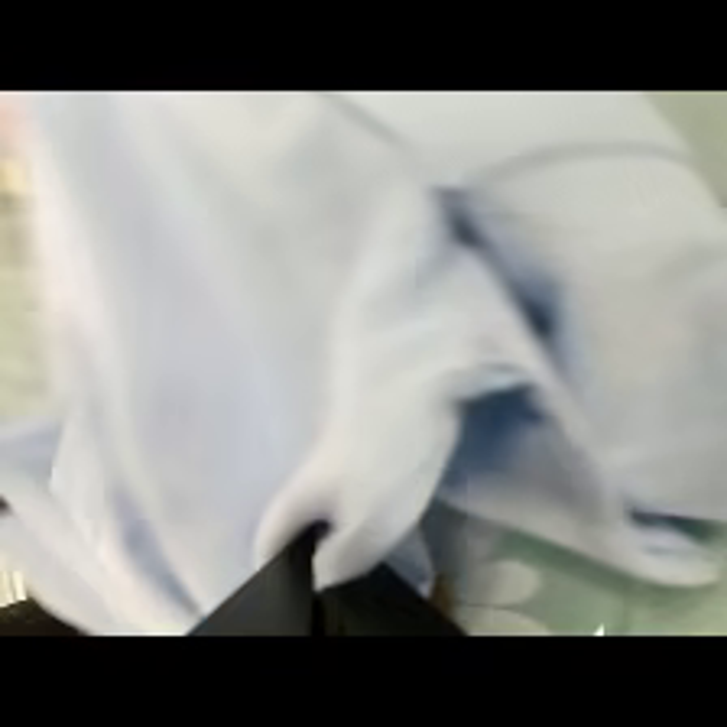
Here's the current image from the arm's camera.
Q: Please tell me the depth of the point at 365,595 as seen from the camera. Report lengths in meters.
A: Approximately 0.149 meters.
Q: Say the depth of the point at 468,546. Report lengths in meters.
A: 0.238 meters.
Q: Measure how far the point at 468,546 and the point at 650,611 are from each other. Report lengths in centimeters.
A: It's about 5.7 centimeters.
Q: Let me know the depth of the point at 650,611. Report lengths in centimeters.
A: Close to 19.9 centimeters.
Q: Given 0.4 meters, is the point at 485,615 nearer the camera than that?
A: yes
